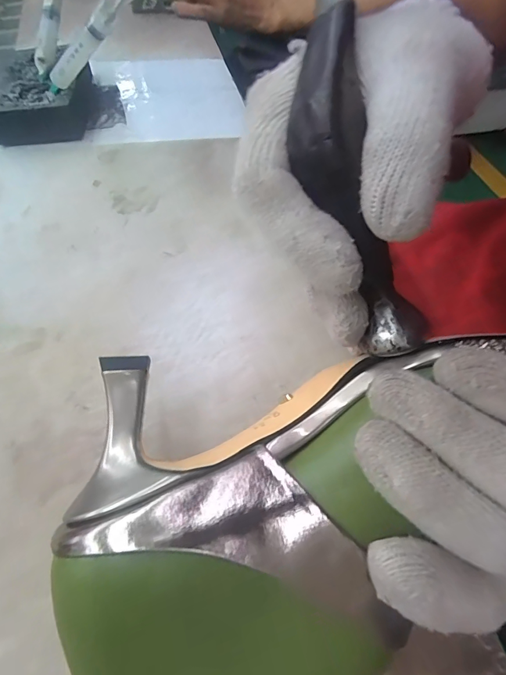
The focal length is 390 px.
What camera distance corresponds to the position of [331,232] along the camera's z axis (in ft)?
0.450

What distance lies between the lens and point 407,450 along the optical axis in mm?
137

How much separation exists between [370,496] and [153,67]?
0.488m

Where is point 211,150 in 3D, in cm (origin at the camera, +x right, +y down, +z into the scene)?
(-3.8, -17.2, 34.1)

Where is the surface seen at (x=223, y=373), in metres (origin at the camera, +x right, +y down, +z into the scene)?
(-0.018, 0.020, 0.240)

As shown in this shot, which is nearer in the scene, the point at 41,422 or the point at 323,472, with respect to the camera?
the point at 323,472

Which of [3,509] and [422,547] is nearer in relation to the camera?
[422,547]

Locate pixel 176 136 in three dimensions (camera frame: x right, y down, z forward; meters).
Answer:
(-0.073, -0.193, 0.355)

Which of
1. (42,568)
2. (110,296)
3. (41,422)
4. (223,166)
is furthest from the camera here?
(223,166)

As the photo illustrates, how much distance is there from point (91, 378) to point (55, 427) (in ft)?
0.102

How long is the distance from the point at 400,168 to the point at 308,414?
0.335 feet

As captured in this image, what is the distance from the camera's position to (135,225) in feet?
0.966

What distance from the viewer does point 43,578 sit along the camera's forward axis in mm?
182

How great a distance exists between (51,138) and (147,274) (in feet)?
0.624

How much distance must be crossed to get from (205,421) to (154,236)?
0.480 feet

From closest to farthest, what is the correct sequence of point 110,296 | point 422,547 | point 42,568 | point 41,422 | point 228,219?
point 422,547
point 42,568
point 41,422
point 110,296
point 228,219

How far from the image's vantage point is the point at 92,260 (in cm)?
27.4

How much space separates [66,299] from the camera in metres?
0.256

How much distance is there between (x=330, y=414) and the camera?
0.562 feet

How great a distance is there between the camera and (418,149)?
122mm

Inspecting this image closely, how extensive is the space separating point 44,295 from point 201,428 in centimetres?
14.0

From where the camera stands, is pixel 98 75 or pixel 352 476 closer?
pixel 352 476

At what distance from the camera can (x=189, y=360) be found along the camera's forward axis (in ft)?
0.791
